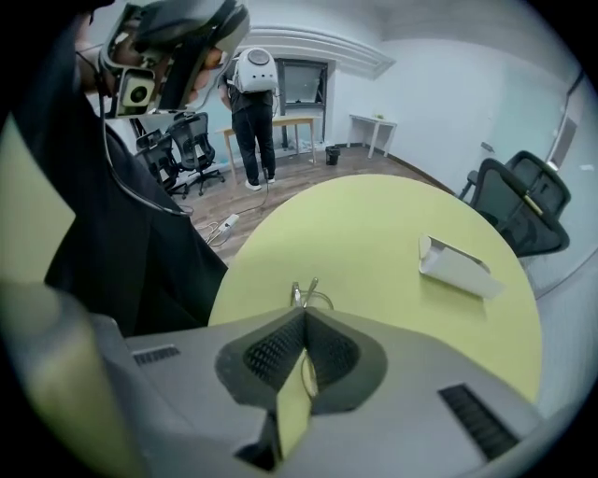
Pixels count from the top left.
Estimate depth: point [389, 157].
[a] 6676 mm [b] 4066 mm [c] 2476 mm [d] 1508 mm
c
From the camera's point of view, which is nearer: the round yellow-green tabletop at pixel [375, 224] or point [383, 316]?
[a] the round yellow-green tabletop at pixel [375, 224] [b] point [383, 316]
b
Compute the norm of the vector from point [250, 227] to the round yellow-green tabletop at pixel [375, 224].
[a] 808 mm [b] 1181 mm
b
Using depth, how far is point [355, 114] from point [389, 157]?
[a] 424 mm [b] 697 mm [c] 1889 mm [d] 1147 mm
d
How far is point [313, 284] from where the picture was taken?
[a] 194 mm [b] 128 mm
a
